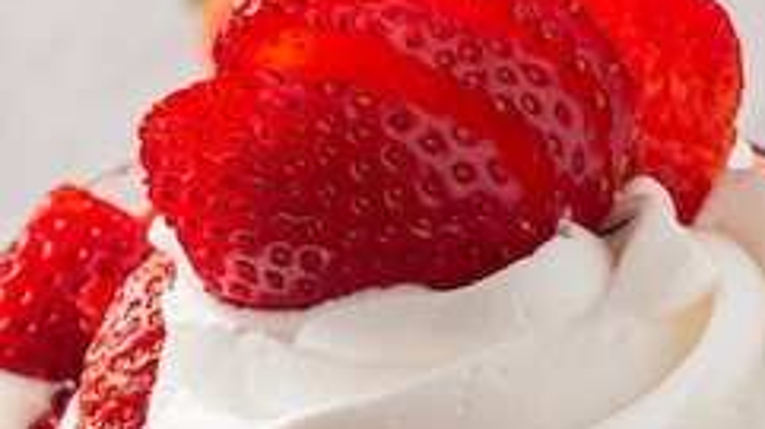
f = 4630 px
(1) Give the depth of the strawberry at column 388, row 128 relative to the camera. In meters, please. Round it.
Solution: About 0.37 m.
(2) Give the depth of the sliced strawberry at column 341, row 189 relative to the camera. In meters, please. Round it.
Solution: About 0.37 m.
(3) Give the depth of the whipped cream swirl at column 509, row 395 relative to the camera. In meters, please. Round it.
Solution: About 0.37 m.
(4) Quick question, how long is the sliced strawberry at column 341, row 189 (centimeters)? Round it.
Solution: Somewhere around 3 cm.
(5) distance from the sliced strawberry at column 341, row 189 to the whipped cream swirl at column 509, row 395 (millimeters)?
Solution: Roughly 21 mm in a straight line.
